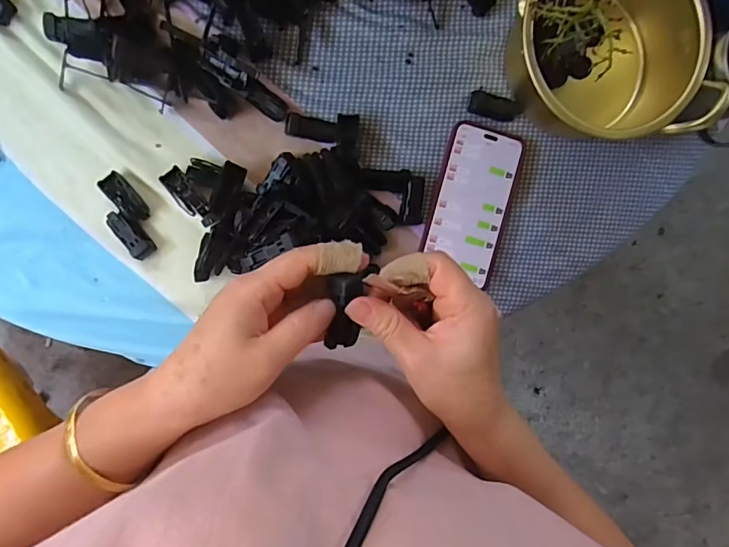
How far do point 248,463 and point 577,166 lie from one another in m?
0.45

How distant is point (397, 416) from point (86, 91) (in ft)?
1.29

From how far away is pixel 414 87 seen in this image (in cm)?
46.1

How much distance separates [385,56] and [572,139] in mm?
212

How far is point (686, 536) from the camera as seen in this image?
4.896ft

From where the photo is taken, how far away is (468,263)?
46.6 cm

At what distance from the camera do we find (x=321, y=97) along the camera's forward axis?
453mm

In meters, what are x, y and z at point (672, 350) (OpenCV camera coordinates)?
(0.939, 0.236, 1.438)

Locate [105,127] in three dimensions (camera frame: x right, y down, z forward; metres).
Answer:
(-0.235, -0.132, 0.428)

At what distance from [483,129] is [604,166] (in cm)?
14.4

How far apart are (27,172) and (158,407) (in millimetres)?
319

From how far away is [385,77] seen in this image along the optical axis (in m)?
0.46

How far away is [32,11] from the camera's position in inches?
16.19

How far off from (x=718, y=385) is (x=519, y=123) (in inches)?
55.61

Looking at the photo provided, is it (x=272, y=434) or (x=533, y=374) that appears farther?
(x=533, y=374)

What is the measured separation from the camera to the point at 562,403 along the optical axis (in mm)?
1379

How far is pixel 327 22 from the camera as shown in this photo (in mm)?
446

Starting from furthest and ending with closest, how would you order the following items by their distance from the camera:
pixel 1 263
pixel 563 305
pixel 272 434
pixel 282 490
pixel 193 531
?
pixel 563 305 → pixel 1 263 → pixel 272 434 → pixel 282 490 → pixel 193 531

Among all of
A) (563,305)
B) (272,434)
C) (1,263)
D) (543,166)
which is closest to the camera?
(272,434)

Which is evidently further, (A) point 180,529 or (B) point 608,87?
(B) point 608,87

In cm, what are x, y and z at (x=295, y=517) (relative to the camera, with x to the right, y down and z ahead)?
(-2.7, 9.6, 18.5)

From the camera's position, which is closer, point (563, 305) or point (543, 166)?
point (543, 166)

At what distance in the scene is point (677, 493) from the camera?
150.3 centimetres
